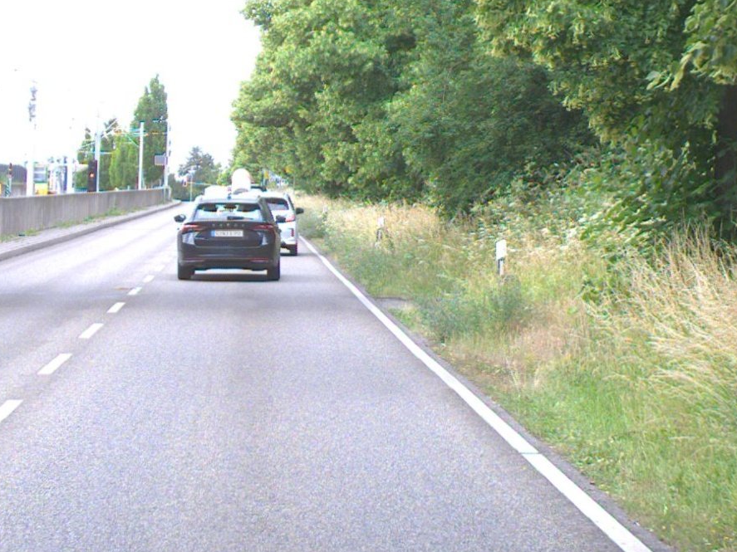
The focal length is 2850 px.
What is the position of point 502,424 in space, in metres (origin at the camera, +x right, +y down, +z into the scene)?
(0.90, 1.00, 19.28)

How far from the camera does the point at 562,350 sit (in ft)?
85.6

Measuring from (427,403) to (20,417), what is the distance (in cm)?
336

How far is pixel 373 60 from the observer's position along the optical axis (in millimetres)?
66358

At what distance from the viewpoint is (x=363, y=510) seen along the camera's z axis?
14018 mm

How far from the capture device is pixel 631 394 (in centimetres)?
1929

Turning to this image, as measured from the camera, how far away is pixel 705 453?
16126mm

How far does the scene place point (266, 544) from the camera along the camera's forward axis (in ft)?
41.3

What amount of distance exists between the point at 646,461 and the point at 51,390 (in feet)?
23.6

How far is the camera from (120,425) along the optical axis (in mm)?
18976

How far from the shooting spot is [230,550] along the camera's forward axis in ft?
40.8

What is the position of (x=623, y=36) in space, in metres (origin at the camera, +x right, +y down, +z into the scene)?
(1.99, -1.86, 22.28)

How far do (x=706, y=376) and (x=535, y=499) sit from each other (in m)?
3.01

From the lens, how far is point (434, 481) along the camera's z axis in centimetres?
1553

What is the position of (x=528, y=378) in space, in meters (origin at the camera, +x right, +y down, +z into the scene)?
(1.32, 0.84, 23.48)

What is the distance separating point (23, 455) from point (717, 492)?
4553 millimetres

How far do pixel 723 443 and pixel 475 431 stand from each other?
3020 millimetres

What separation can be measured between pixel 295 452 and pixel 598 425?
2792 millimetres
